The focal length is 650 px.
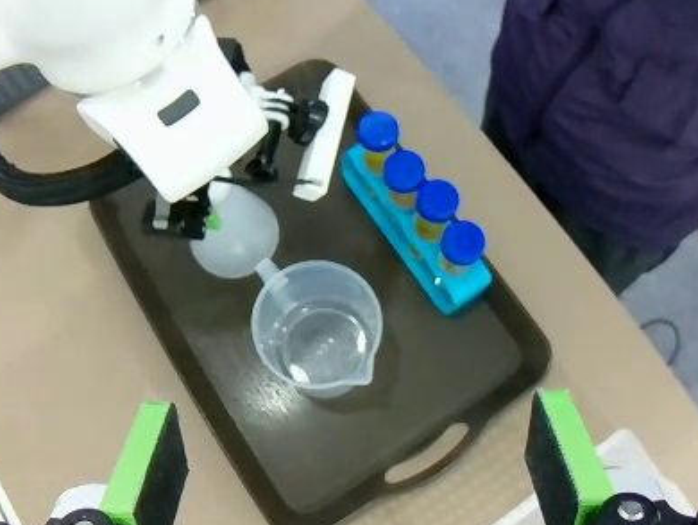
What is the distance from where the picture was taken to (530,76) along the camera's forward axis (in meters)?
0.675

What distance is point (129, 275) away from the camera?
57.6 centimetres

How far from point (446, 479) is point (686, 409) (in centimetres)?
24.2

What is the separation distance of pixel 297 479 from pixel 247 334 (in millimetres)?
138

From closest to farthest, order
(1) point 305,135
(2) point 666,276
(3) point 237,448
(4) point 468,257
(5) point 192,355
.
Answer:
(1) point 305,135
(4) point 468,257
(3) point 237,448
(5) point 192,355
(2) point 666,276

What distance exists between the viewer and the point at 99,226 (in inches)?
23.13

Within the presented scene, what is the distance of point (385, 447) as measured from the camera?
55.4 centimetres

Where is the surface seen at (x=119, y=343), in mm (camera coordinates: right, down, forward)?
(-217, 78, 587)

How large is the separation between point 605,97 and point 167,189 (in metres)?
0.455

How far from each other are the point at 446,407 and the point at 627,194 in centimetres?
30.5

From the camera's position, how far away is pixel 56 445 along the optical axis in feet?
1.830

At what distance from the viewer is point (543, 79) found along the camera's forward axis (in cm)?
65.5

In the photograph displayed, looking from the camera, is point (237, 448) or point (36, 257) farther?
point (36, 257)

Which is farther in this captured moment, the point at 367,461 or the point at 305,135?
the point at 367,461

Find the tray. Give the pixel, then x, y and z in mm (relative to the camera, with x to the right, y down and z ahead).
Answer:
(489, 343), at (128, 74, 580)

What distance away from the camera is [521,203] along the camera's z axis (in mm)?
622

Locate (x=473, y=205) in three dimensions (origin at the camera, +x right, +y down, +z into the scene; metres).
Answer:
(0.121, -0.055, 0.623)

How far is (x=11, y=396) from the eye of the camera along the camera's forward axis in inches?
22.48
